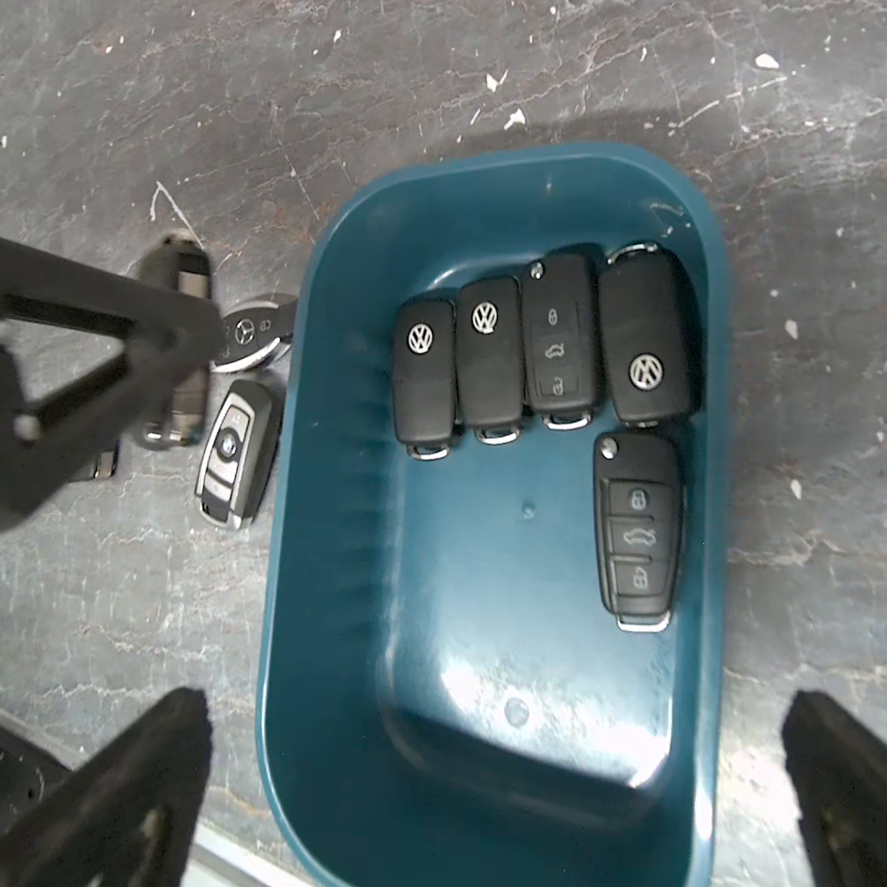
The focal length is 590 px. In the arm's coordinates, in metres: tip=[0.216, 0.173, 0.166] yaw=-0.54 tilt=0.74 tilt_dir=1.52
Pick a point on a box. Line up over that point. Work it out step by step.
Box: pixel (313, 490)
Spot straight below the gripper: (654, 591)
Error right in the picture ~ -0.133 m
Error up in the picture ~ 0.033 m
Picture right, in the arm's axes = (cos(yaw), sin(yaw)) = (cos(-0.54), sin(-0.54)) = (0.858, -0.514)
Picture up, in the arm's axes = (-sin(yaw), cos(yaw)) = (0.514, 0.858)
Move = error right * picture right + error up * picture up = -0.133 * (0.858, -0.514) + 0.033 * (0.514, 0.858) = (-0.097, 0.097) m
Target = tip + move = (0.216, 0.173) + (-0.097, 0.097) = (0.119, 0.270) m
Length of the move = sqrt((-0.097)**2 + 0.097**2) = 0.137 m
Lined up already (within 0.02 m)? 0.137 >= 0.02, so no
